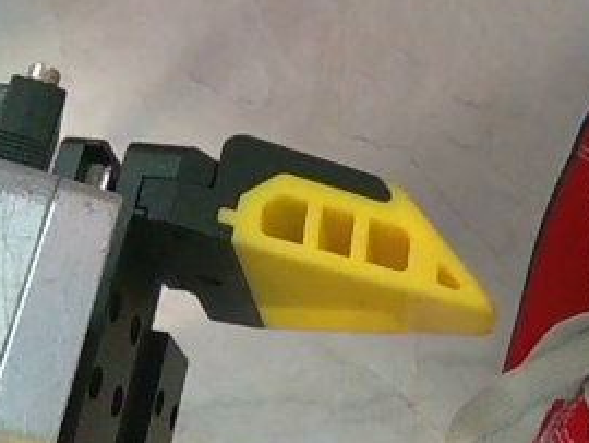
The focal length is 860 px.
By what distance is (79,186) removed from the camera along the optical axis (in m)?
0.119

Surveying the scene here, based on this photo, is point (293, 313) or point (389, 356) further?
point (389, 356)

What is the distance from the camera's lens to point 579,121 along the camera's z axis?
318mm

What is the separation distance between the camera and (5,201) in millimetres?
114

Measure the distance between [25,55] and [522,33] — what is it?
32.5 cm

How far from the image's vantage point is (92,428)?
16.4 centimetres

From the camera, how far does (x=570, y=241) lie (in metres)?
0.280

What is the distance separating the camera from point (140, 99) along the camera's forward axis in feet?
1.505

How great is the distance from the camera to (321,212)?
18.7 centimetres

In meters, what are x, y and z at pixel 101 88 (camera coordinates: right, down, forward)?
(-0.110, -0.076, 0.481)

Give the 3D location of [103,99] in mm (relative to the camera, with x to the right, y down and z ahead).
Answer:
(-108, -69, 477)

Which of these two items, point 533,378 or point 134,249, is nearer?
point 134,249

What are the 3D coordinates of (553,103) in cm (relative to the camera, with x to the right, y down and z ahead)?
(9.7, -4.4, 32.5)

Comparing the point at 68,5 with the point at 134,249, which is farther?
the point at 68,5

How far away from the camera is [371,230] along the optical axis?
0.628 feet

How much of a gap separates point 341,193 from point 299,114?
20.8cm

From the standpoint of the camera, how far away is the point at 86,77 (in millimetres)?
491

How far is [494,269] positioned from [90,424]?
7.91 inches

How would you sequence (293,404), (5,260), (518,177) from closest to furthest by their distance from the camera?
1. (5,260)
2. (518,177)
3. (293,404)

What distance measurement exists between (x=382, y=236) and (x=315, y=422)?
0.186m

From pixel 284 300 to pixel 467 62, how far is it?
180mm

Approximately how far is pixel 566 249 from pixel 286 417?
0.483 feet

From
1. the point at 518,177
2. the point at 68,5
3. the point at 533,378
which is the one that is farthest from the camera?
the point at 68,5
